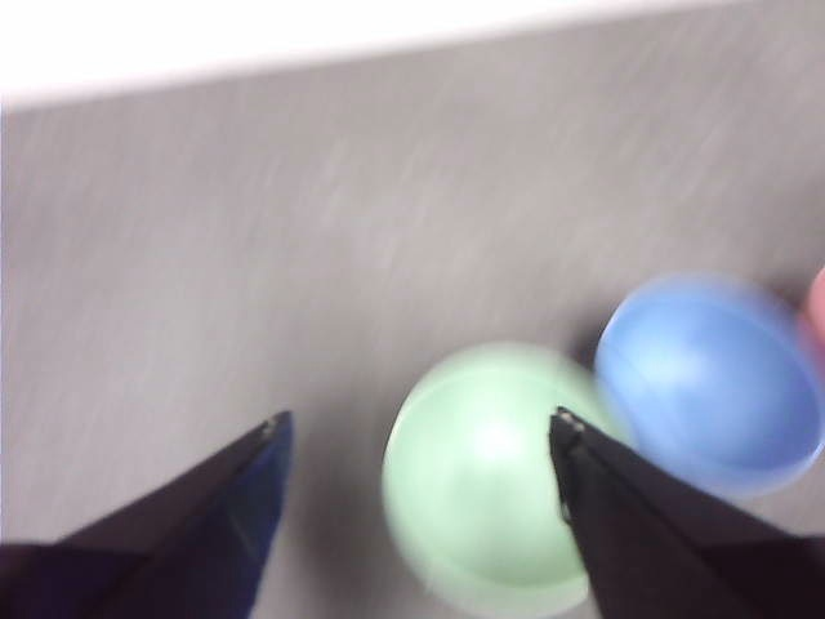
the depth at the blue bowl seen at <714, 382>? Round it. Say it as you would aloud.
forty-six centimetres
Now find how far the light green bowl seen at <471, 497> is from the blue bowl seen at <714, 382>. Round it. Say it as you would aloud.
twenty-one centimetres
